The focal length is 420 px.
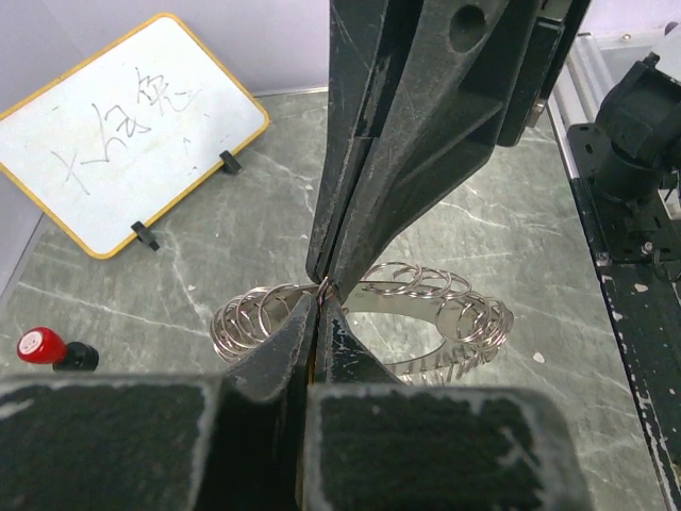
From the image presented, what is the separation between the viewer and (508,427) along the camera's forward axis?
32mm

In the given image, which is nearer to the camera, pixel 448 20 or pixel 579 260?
pixel 448 20

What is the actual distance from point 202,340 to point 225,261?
101 millimetres

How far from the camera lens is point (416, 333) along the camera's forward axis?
0.42 metres

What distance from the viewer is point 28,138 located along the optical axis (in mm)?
500

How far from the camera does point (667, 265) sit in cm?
41.3

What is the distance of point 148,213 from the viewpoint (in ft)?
1.73

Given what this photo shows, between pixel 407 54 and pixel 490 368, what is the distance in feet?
1.15

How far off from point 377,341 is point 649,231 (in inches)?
12.09

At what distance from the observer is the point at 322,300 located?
135 mm

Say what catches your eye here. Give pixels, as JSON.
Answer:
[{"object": "keyring", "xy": [458, 320]}]

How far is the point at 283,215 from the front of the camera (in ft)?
1.75

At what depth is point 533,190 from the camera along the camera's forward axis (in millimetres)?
492

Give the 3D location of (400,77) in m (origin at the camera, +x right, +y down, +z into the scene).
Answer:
(0.016, -0.048, 0.110)

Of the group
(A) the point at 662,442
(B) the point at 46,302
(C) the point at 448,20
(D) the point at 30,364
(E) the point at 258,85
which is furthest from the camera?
(E) the point at 258,85

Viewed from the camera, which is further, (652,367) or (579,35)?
(579,35)

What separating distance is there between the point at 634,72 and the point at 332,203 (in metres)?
0.38

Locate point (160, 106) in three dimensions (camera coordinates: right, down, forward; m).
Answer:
(-0.239, -0.201, 0.551)
